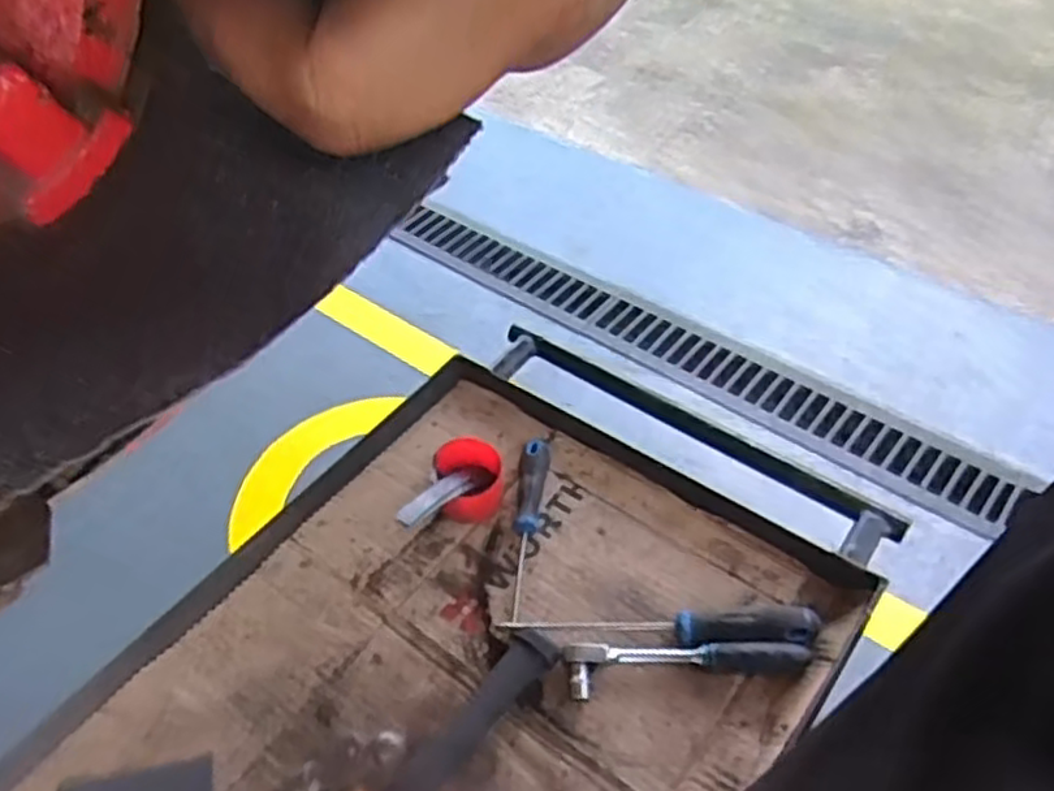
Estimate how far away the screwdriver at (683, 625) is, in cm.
68.1
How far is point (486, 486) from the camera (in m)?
0.750
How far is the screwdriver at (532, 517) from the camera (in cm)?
75.7
